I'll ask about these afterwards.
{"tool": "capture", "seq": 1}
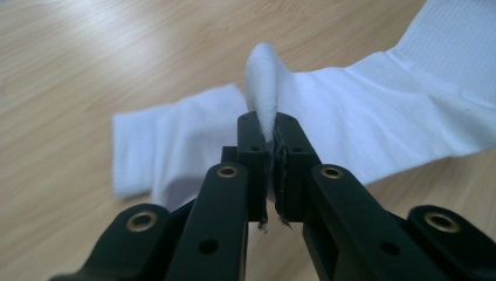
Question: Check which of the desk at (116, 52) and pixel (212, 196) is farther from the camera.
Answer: The desk at (116, 52)

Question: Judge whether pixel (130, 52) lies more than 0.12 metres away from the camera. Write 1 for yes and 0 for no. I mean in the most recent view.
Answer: 1

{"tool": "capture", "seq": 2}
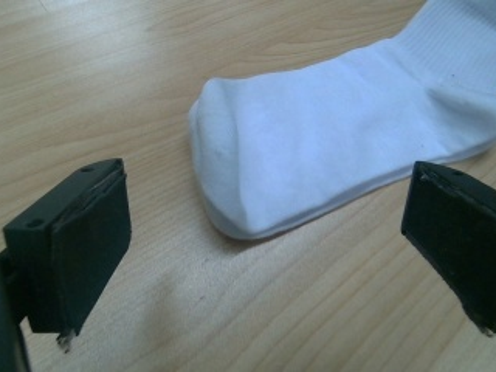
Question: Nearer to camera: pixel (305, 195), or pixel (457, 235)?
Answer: Pixel (457, 235)

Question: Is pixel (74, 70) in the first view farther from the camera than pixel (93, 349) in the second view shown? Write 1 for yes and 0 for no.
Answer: 1

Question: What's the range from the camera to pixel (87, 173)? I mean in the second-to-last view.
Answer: 0.185 metres

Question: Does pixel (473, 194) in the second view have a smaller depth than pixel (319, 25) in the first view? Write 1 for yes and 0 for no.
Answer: 1

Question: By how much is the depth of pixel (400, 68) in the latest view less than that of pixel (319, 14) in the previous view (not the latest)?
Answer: 0.071 metres

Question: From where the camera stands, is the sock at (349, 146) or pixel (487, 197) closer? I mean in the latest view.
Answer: Pixel (487, 197)

